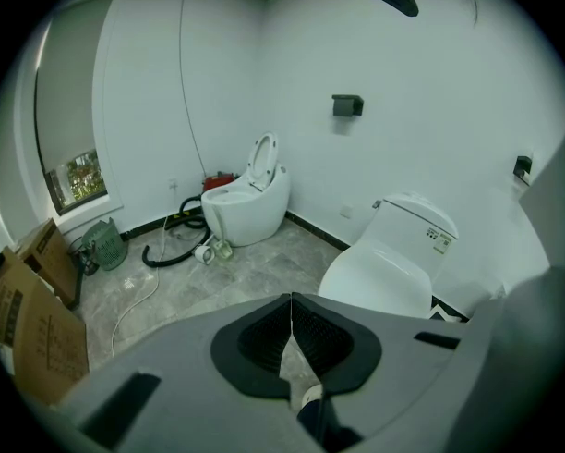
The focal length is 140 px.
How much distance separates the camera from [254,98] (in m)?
1.15

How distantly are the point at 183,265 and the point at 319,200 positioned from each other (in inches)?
46.10

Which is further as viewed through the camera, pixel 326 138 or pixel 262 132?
pixel 262 132

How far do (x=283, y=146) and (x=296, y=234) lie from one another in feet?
2.72

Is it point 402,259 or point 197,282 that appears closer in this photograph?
point 402,259

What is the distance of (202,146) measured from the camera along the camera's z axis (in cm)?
113.1

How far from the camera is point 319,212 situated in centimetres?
118.2

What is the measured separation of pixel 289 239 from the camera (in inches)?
47.56

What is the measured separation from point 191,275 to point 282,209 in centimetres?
80.6

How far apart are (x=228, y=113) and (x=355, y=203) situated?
1.44 m

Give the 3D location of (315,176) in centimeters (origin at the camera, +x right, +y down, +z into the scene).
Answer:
(26.5, -41.0, 107.6)

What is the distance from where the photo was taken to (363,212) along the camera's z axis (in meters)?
0.90

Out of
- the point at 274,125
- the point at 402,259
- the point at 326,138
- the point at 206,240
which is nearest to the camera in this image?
the point at 402,259

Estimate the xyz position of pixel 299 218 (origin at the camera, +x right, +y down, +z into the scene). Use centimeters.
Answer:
(16.9, -7.8, 136.8)

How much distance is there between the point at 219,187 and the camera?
1.06 m

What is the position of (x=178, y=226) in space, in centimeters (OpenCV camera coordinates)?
(-104.3, -0.3, 122.0)

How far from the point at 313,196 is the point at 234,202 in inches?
26.13

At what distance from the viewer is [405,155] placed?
575 millimetres

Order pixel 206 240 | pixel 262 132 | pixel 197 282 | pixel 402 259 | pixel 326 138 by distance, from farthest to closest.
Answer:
pixel 262 132 > pixel 206 240 > pixel 326 138 > pixel 197 282 > pixel 402 259

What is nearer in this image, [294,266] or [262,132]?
[294,266]

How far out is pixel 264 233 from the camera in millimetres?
1117

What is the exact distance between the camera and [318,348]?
0.07 metres

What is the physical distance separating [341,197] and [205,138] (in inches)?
52.72
